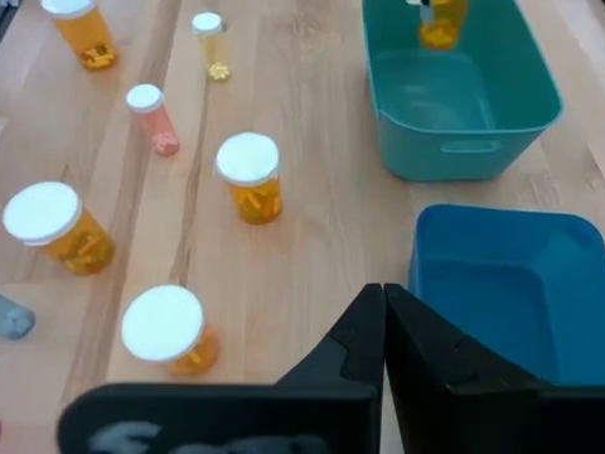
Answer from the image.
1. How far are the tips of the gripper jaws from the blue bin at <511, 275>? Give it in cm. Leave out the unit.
25.0
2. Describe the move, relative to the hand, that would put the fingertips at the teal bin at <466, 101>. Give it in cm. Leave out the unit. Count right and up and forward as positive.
[11.8, 3.1, 34.3]
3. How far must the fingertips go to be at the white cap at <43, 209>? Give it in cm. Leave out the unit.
25.7
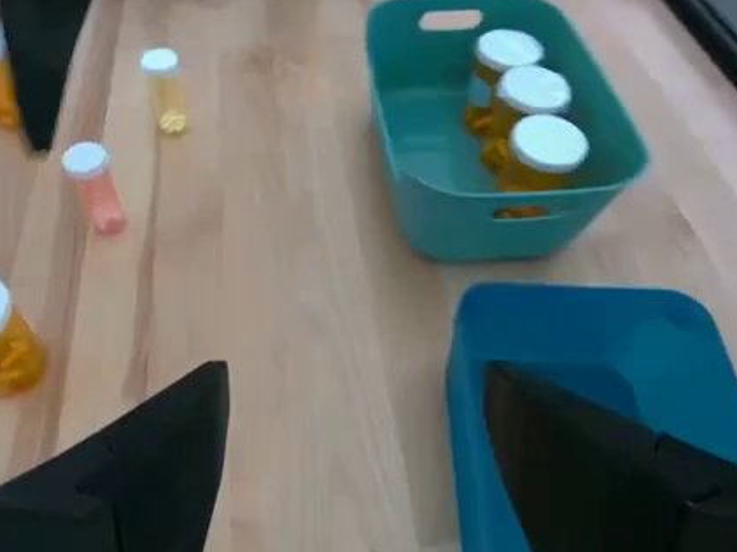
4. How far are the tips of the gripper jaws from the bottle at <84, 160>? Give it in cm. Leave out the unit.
28.9
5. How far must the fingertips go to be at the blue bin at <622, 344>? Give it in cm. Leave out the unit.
26.7
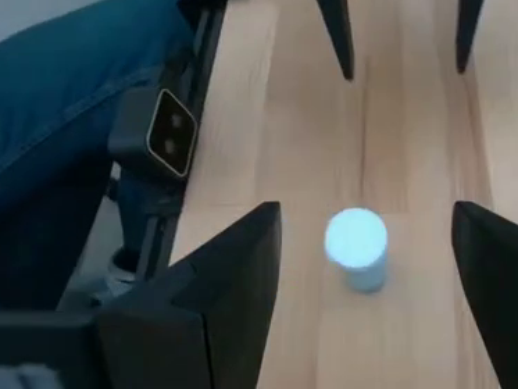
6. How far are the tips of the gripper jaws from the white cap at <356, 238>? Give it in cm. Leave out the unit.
8.2
